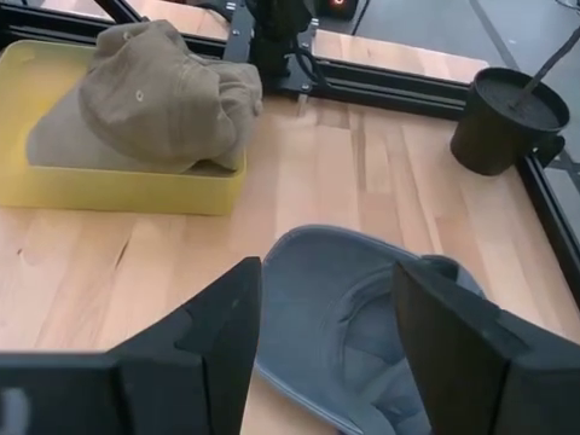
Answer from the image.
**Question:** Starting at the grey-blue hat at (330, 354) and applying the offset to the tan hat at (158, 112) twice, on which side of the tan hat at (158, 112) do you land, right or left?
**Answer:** left

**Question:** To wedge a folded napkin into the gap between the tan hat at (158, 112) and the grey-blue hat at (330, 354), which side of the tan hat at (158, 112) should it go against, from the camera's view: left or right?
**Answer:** right

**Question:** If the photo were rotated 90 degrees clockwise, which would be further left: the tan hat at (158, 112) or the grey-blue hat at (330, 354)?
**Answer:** the grey-blue hat

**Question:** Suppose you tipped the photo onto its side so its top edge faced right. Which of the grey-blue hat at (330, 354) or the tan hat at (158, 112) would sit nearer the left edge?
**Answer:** the grey-blue hat

